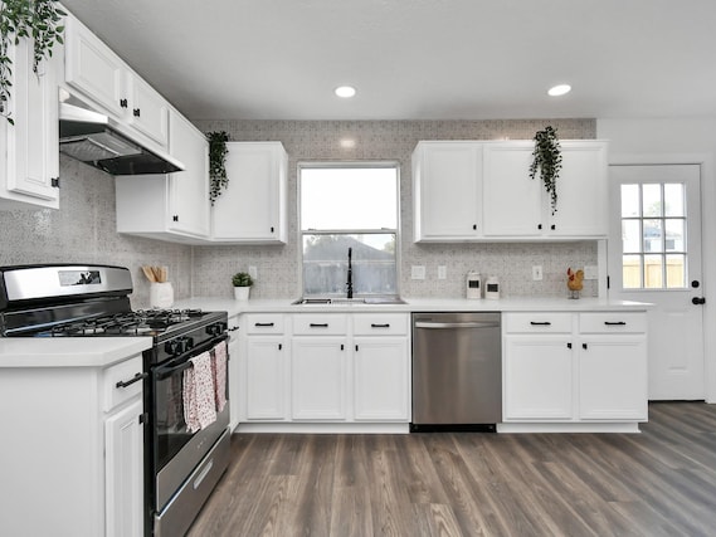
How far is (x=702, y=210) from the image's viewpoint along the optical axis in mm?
3530

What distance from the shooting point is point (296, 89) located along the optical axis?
9.39ft

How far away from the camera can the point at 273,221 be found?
310 centimetres

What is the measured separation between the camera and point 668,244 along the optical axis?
355 cm

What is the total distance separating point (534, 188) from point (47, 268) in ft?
10.4

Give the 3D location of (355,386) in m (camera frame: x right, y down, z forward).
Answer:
(-0.02, 0.84, 2.80)

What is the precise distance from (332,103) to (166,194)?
1458 mm

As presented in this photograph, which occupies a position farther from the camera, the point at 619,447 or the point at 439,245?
the point at 439,245

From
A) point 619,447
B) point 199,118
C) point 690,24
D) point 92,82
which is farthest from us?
point 199,118

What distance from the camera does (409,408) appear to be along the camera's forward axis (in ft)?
9.15

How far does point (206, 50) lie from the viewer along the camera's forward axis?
2.33m

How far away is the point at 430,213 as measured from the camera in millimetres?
3134

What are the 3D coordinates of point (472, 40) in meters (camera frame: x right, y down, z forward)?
(0.66, -1.31, 2.28)

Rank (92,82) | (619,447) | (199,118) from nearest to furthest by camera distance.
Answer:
(92,82) → (619,447) → (199,118)

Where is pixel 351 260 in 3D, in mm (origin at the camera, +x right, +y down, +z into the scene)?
(-59, -68, 3539)

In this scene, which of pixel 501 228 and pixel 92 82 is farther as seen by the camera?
pixel 501 228

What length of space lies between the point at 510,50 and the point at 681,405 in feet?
10.7

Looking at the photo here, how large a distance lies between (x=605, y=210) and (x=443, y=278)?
53.3 inches

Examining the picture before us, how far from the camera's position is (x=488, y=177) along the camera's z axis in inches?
123

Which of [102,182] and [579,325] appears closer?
[102,182]

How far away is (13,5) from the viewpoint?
4.10ft

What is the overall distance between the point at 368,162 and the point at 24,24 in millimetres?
2504

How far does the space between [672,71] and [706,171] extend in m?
1.34
